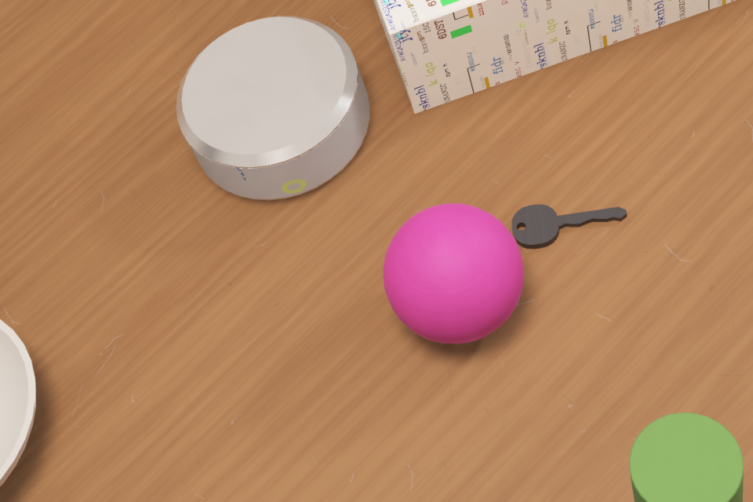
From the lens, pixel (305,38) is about 24.8 in away.
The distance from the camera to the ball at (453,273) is 20.8 in.
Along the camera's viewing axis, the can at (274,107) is 24.1 in out.
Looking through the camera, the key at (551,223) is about 23.2 in away.
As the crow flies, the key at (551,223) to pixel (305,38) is 5.6 in.
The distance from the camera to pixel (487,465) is 21.4 in.
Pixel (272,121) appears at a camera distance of 24.0 in.
